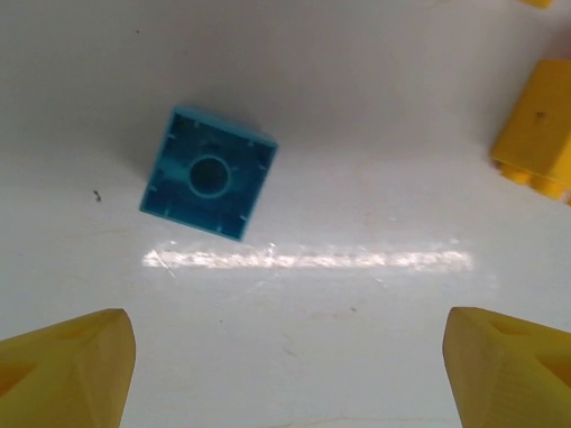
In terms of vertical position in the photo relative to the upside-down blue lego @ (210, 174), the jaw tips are further down.
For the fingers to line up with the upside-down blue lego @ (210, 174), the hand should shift 2.2 centimetres left.
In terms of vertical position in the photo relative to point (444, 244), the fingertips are further down.
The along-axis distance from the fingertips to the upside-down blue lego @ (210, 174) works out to 4.5 centimetres.
